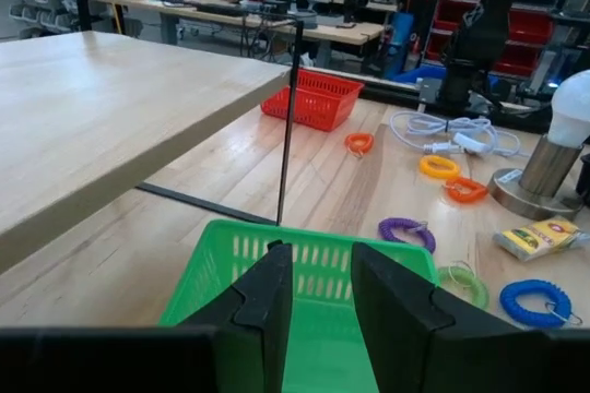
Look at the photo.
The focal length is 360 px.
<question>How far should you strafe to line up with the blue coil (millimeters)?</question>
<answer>right: 191</answer>
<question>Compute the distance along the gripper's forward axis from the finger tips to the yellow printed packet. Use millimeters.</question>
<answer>212</answer>
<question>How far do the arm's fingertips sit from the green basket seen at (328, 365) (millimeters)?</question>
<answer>151</answer>
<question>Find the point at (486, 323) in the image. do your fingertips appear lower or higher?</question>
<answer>higher</answer>
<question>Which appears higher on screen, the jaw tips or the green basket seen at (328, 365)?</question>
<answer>the jaw tips</answer>
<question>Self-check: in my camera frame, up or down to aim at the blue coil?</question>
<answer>down</answer>
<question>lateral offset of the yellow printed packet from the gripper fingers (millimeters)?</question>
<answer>right: 244</answer>
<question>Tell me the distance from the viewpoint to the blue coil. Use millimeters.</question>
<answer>295</answer>
